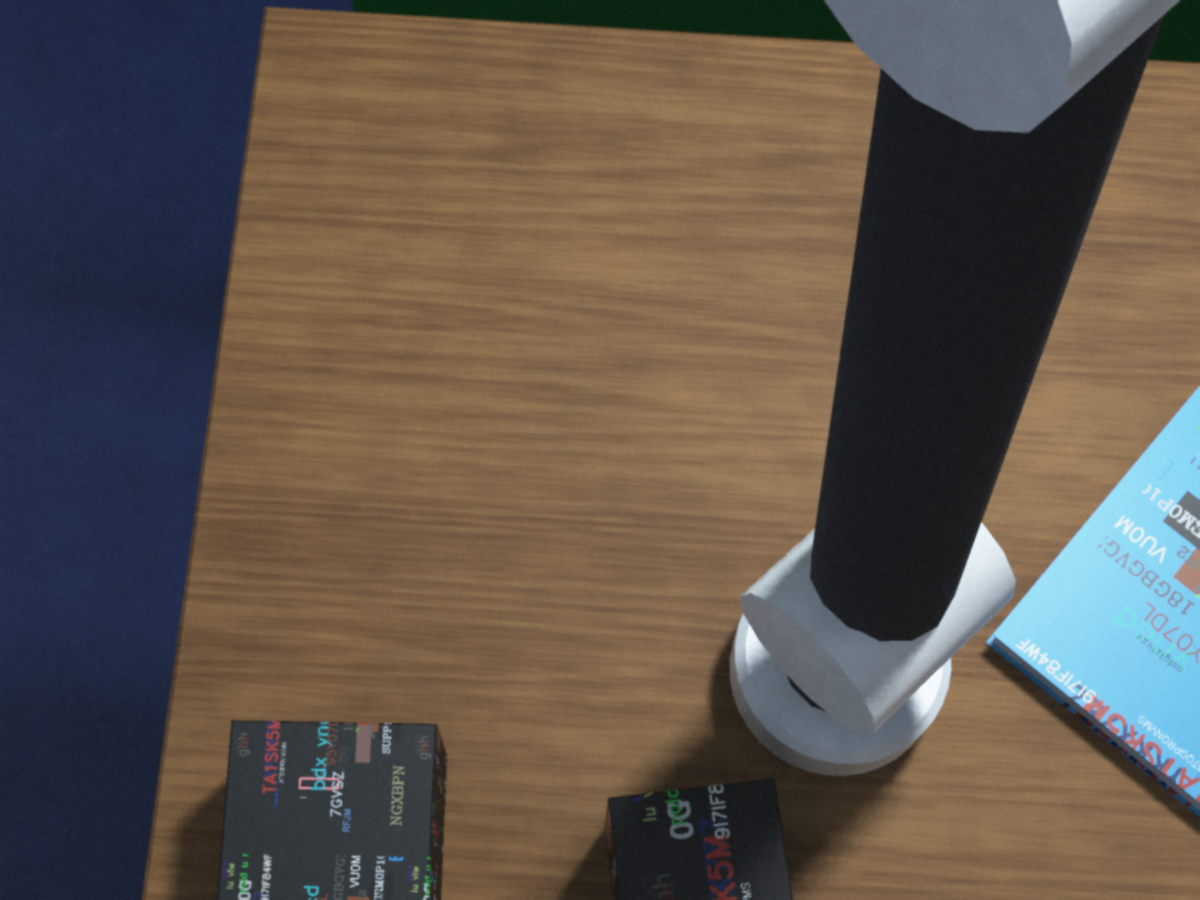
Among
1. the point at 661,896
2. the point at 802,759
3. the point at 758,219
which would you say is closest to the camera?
the point at 661,896

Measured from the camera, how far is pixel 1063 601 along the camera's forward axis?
2.625 ft

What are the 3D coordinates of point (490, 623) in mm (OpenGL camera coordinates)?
(-46, -73, -809)

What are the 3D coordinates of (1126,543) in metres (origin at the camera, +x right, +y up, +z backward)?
(0.222, -0.039, -0.809)

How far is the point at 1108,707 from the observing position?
0.785 metres

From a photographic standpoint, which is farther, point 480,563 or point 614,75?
point 614,75

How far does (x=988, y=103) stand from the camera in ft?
1.091

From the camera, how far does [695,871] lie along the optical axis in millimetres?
701

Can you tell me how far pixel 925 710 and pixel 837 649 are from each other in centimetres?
13.0

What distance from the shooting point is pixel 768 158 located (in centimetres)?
88.4

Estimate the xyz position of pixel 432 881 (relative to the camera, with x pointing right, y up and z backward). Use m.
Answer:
(-0.063, -0.162, -0.720)

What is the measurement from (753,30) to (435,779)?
2.239ft

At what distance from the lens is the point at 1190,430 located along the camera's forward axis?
827mm

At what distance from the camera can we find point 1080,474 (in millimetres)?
835

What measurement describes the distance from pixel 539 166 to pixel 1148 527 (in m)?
0.315

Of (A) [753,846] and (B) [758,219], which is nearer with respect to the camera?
(A) [753,846]

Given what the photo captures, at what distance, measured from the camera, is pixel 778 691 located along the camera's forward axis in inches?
30.12

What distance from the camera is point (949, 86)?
339mm

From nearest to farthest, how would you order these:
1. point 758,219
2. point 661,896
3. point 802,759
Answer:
1. point 661,896
2. point 802,759
3. point 758,219

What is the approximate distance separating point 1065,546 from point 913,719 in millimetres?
117

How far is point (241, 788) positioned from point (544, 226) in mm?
296

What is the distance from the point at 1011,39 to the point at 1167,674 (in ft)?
1.737

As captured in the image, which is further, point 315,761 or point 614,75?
point 614,75
